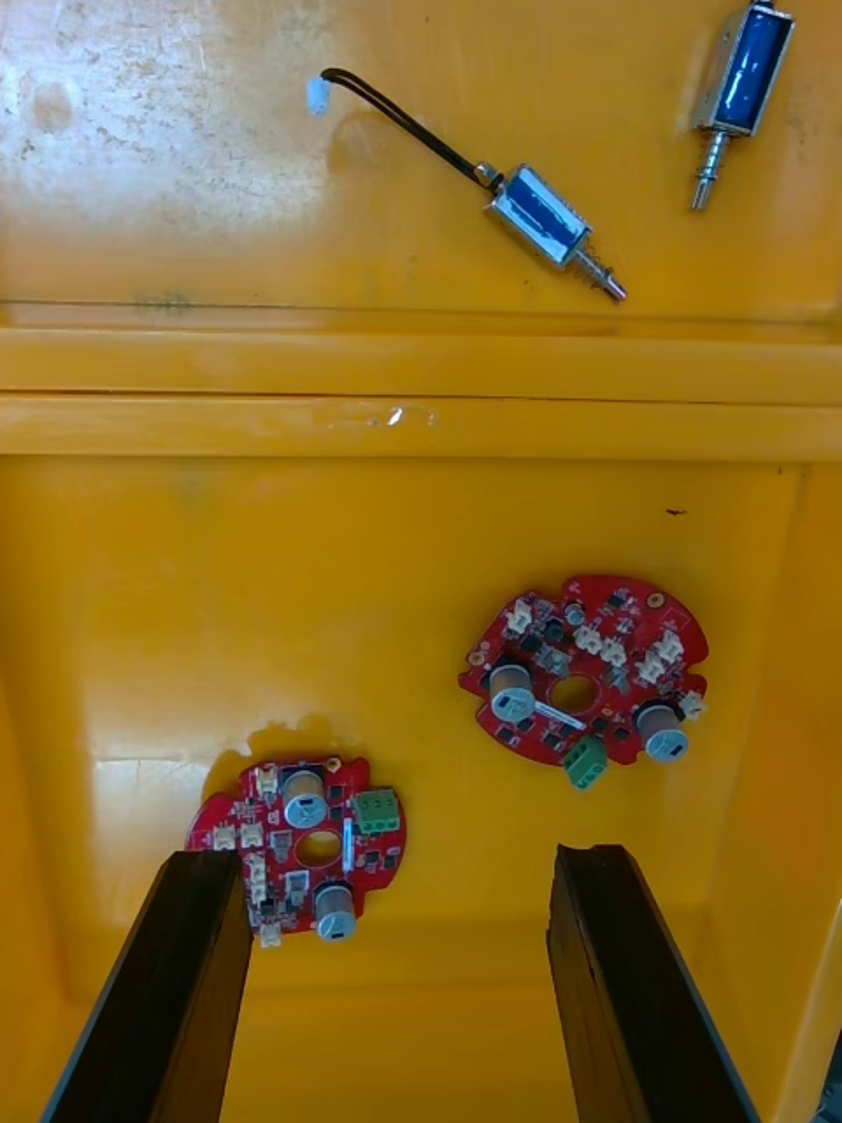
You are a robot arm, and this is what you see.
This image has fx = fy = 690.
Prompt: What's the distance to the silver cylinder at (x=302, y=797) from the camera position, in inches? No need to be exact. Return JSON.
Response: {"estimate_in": 10}

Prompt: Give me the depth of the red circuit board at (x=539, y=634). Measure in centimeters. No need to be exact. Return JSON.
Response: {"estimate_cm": 26}

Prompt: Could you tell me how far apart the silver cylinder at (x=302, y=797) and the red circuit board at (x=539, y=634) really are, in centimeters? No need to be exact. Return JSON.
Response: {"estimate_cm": 11}

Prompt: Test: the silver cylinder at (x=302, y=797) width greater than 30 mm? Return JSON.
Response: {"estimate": false}

